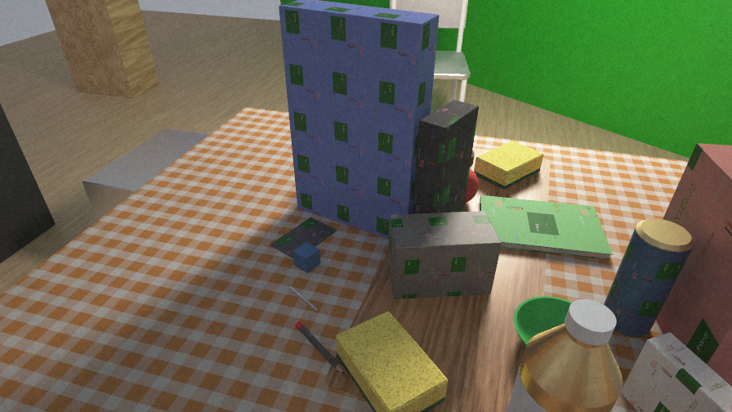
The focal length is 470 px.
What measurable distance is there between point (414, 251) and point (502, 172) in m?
0.316

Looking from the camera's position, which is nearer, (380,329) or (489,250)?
(380,329)

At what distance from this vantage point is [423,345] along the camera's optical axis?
518 mm

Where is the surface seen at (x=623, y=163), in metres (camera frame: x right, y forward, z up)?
(0.481, 0.870, 0.080)

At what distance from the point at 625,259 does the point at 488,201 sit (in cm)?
26.3

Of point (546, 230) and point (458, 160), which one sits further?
point (546, 230)

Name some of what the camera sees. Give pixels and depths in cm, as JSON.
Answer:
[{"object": "box", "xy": [444, 158], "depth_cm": 56.9}, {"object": "cube", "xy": [306, 257], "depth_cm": 60.4}, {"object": "sponge", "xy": [508, 164], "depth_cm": 78.8}]

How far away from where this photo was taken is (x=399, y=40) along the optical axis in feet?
1.691

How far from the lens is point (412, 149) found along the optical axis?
578mm

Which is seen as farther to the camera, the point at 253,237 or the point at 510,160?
the point at 510,160

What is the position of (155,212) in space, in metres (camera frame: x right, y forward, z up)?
(-0.330, 0.730, -0.010)

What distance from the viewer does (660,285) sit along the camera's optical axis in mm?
479

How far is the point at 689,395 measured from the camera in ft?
1.295

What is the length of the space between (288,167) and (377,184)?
26.7cm

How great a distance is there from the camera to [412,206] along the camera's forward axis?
24.87 inches

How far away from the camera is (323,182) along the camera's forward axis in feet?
2.237

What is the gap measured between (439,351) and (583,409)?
0.663ft

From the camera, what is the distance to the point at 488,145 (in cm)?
92.8
